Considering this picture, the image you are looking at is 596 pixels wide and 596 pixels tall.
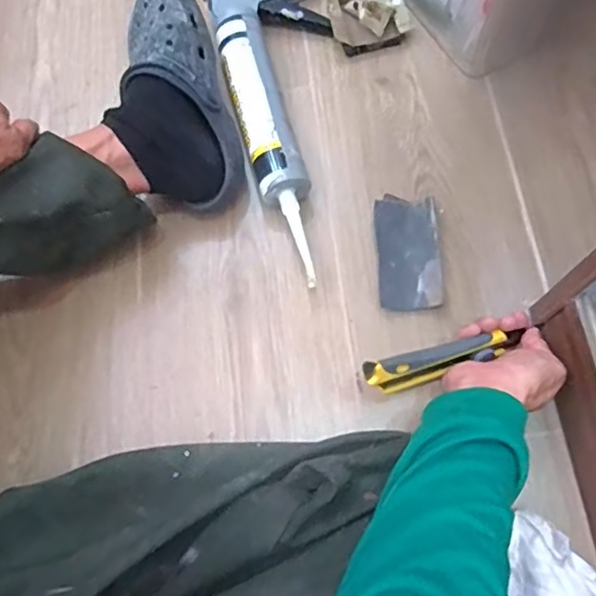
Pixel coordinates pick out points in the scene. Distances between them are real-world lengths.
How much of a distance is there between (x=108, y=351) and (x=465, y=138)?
440 mm

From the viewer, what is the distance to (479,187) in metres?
0.65

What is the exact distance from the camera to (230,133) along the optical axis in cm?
61.3

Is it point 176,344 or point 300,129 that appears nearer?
point 176,344

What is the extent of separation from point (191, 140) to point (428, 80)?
300 mm

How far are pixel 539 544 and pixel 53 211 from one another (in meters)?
0.48

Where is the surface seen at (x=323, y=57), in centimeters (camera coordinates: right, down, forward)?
(3.1, -28.6, 70.1)

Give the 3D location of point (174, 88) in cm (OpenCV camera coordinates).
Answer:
(-11.7, -20.0, 56.5)

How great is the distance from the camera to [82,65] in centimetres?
70.6

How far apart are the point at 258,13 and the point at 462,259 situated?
14.32 inches

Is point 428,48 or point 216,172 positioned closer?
point 216,172

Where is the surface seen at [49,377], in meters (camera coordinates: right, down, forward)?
(-0.239, 0.075, 0.595)

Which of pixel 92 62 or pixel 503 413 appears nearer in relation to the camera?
pixel 503 413

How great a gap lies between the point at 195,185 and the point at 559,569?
1.487ft

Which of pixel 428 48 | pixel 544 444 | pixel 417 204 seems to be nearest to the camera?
pixel 544 444

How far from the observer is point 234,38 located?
0.66m

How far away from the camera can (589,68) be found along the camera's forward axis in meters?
0.68

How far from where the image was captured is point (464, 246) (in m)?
0.62

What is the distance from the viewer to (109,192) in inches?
20.77

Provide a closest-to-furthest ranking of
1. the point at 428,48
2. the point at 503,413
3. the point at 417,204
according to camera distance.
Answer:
the point at 503,413, the point at 417,204, the point at 428,48

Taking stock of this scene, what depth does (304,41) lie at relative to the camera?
70.6cm

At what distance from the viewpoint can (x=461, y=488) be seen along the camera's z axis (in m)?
0.39

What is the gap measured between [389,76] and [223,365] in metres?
0.38
